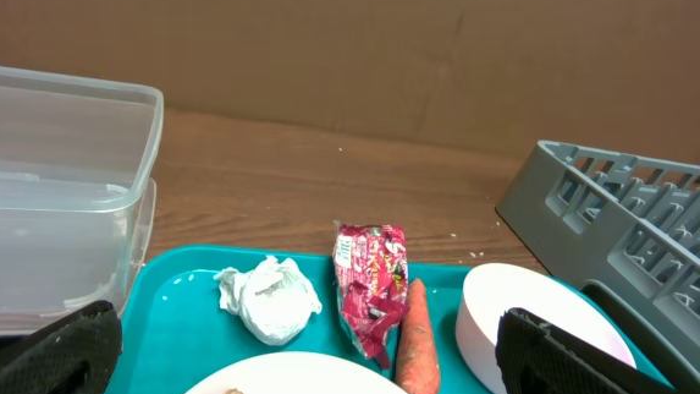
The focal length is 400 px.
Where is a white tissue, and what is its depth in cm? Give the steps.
Position in the image: (266, 294)
Endpoints: (248, 272), (295, 335)
Apparent span = √((295 − 248)² + (335 − 272)²) = 79 px
Real span ≈ 5.4 cm
Depth = focal length × real span ÷ apparent span = 400 × 5.4 ÷ 79 = 27.3 cm
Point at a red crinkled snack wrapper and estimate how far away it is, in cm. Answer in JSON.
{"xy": [370, 251], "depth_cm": 34.6}
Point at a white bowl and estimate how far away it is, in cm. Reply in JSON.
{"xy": [502, 286], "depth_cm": 33.8}
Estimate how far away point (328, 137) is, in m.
0.62
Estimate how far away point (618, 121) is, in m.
0.72
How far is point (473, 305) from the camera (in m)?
0.29
